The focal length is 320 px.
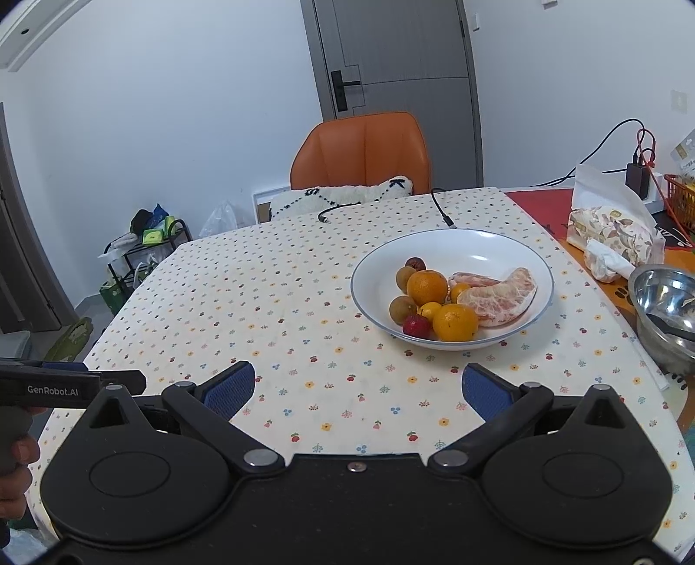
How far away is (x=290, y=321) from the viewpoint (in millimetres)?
361

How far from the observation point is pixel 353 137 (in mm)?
1005

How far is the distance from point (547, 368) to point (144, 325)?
507mm

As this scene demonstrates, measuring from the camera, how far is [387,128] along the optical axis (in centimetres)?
94.4

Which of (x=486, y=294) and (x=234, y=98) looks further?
(x=234, y=98)

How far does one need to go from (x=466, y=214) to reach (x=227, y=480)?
0.551m

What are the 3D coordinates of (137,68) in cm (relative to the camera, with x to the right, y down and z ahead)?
(-135.1, -134.0, 130.3)

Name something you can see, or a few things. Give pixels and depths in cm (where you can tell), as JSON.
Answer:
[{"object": "steel bowl", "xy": [665, 304]}, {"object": "small red fruit", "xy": [416, 326], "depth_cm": 27.5}]

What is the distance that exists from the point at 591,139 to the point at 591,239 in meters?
0.773

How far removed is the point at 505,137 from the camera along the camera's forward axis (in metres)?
1.369

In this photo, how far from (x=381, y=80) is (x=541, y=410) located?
1.835m

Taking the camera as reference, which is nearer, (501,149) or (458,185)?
(501,149)

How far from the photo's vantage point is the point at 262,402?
0.266 m

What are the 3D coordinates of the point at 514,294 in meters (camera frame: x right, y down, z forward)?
(0.150, 0.008, 0.286)

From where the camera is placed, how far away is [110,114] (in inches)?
56.04

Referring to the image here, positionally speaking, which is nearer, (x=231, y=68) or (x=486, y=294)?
(x=486, y=294)

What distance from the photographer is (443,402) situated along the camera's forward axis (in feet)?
0.782

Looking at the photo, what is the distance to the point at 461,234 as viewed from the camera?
0.391 m
